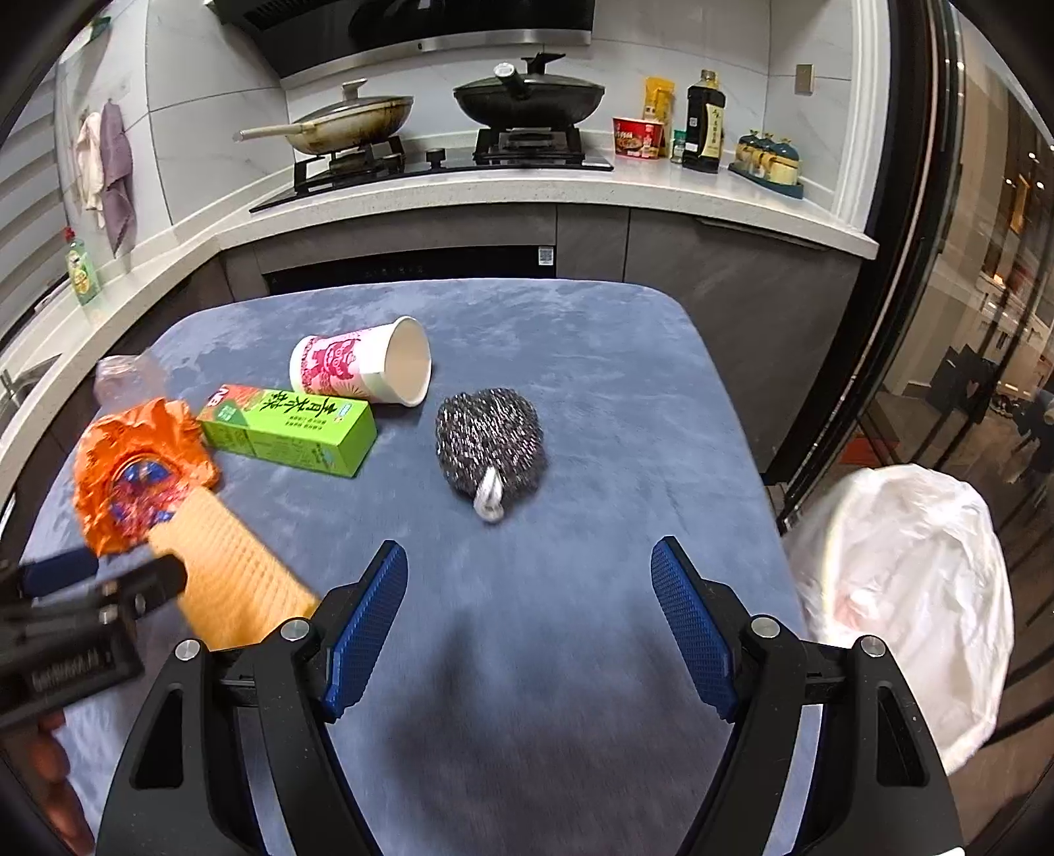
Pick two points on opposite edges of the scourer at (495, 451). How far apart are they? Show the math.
Physical size ≈ 5.4 cm
Edges: (442, 470), (543, 435)
Size in pixels = √((543 - 442)² + (470 - 435)²) = 107 px
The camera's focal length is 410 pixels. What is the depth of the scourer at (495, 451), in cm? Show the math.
Distance = focal length × physical size / size in pixels = 410 × 5.4 / 107 = 20.7 cm
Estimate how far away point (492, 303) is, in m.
0.374
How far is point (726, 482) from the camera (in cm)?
23.1
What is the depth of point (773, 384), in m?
0.808
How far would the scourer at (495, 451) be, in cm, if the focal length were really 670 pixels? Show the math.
Distance = focal length × physical size / size in pixels = 670 × 5.4 / 107 = 33.8 cm
